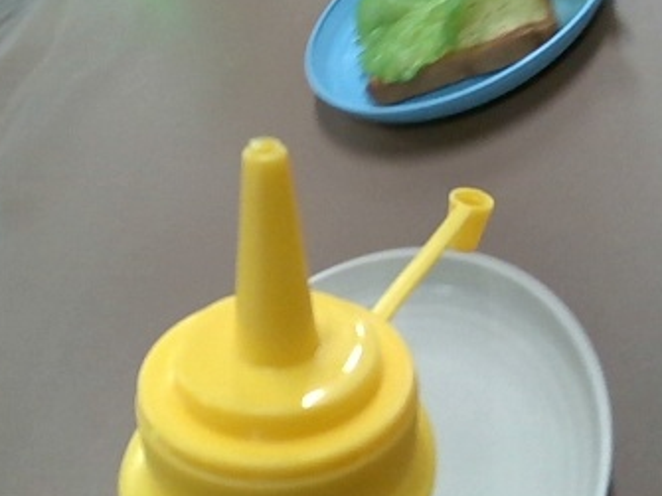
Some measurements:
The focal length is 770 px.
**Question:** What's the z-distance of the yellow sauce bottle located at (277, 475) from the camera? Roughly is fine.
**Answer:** 90 millimetres

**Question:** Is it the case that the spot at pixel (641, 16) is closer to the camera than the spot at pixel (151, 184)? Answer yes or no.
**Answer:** yes

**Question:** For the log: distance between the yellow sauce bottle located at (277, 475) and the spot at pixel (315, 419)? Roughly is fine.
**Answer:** 8 millimetres

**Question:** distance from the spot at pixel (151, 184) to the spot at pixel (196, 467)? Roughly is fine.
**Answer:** 478 millimetres

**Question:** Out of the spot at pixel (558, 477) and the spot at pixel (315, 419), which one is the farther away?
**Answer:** the spot at pixel (558, 477)

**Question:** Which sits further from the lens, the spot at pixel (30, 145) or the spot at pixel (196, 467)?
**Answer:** the spot at pixel (30, 145)

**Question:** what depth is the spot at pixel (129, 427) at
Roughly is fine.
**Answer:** 407 millimetres

